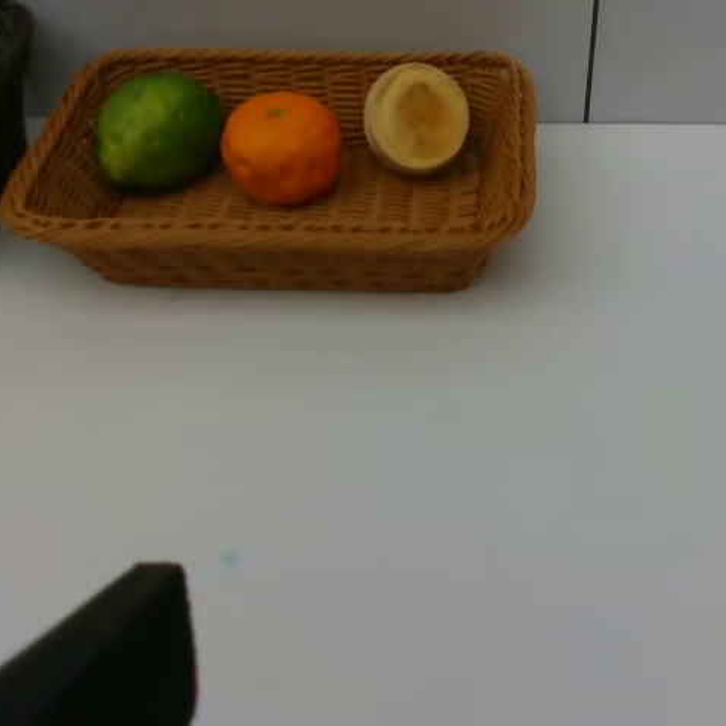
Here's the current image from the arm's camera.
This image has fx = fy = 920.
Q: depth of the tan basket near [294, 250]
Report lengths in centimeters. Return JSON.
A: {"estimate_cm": 54.1}
